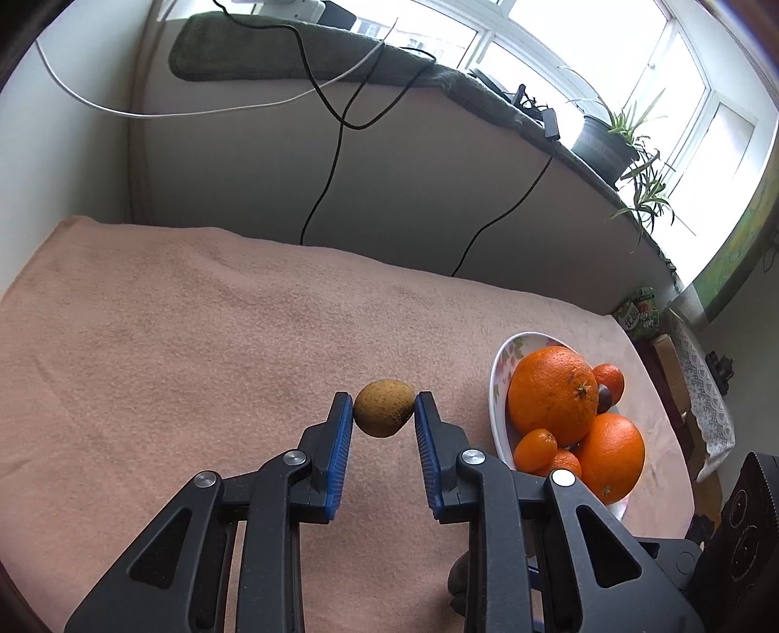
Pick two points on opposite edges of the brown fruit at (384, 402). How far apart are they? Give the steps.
Real span ~ 2.5 cm
Opposite edges: (381, 438), (386, 379)
Span in the image = sqrt((386 - 381)**2 + (438 - 379)**2) = 59 px
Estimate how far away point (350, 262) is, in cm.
24.5
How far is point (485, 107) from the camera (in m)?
0.28
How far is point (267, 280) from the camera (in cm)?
19.7
